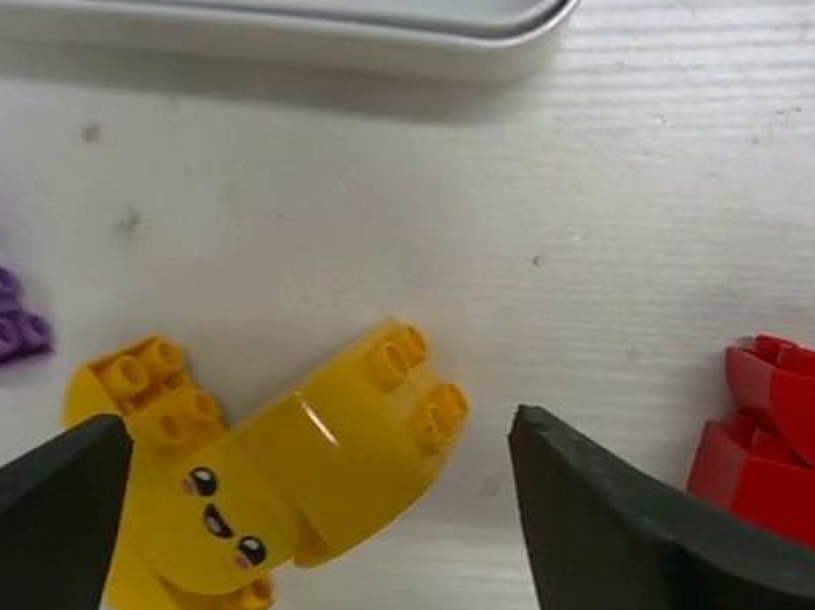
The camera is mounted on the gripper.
Give the straight-line distance between the yellow lego at pixel (x=295, y=485) and the tool tip.
2.2 cm
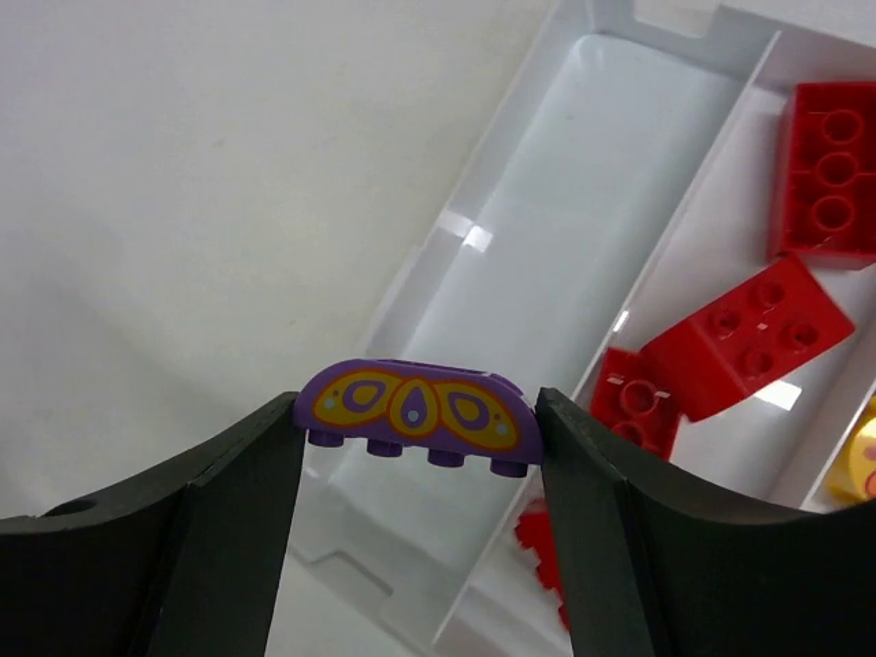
Give the straight-line distance between the white plastic tray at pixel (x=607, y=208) and the tool tip.
13.4 cm
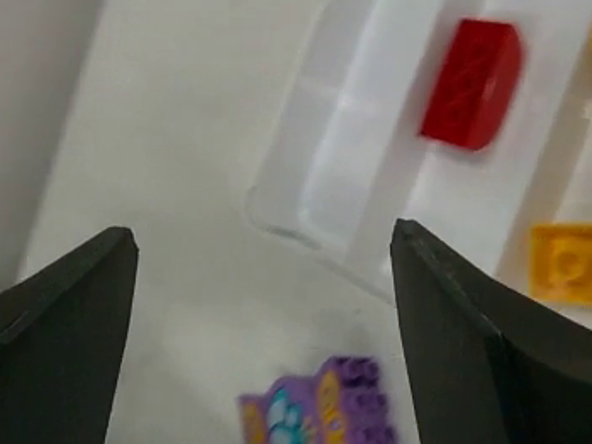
Give the straight-line distance between the purple lego and the tool tip.
21.8 cm
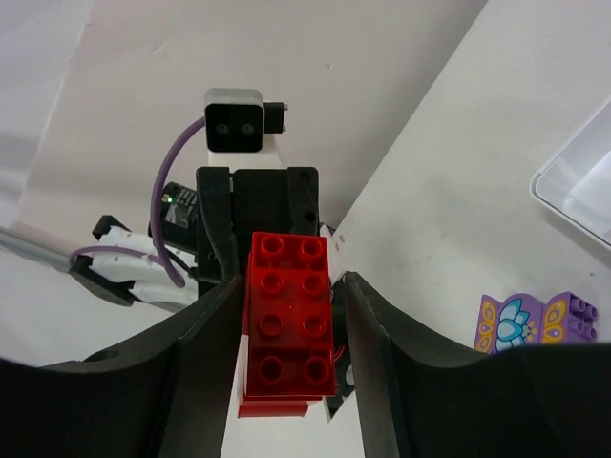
Give the straight-line distance between the white plastic tray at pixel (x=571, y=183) and the tool tip.
30.7 cm
